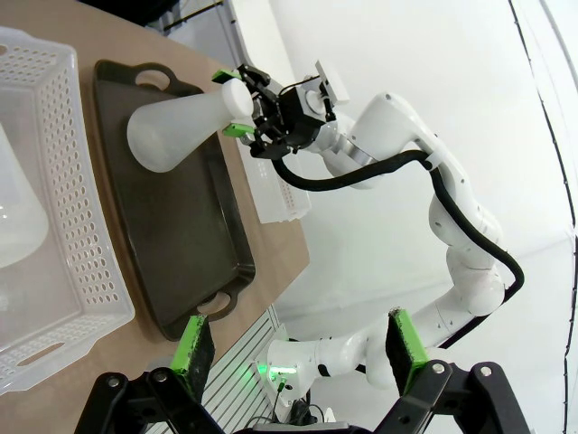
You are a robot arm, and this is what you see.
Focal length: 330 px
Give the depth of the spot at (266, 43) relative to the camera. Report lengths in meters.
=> 1.160 m.
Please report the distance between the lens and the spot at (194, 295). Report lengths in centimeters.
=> 47.5 cm.
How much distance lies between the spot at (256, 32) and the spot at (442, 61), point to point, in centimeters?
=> 102.9 cm.
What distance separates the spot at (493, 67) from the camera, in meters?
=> 1.422 m.
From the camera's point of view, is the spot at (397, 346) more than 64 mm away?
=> Yep.
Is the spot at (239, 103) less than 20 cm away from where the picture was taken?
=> Nope.
